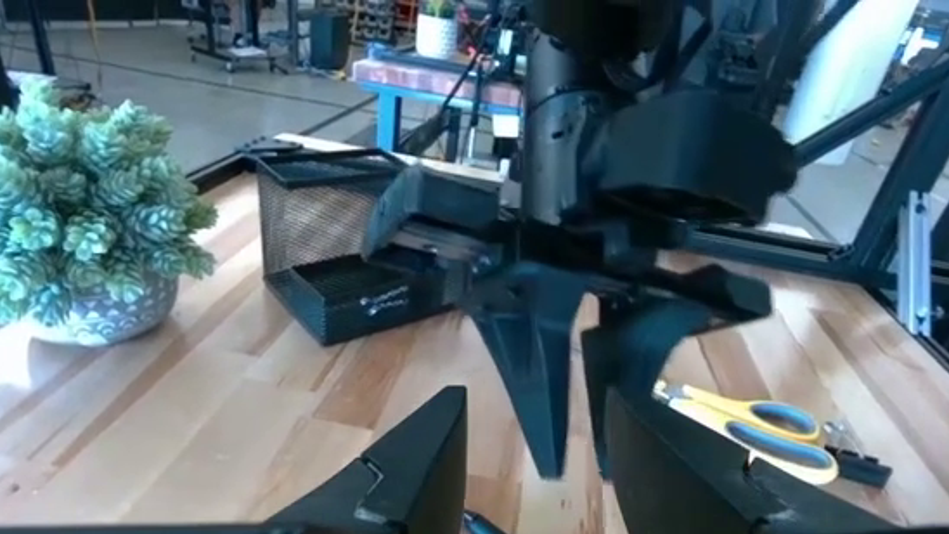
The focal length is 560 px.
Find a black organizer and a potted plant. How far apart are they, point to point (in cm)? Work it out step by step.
Black organizer: at (350, 297), depth ≈ 38.7 cm
Potted plant: at (73, 210), depth ≈ 29.0 cm
Offset across the image ≈ 12.7 cm
Depth offset = 38.7 − 29.0 = 9.7 cm
Total distance = √(offset across the image² + depth offset²) = √(12.7² + 9.7²) = 16.0 cm
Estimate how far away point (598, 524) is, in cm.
28.7
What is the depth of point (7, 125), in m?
0.290
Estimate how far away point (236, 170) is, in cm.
63.6
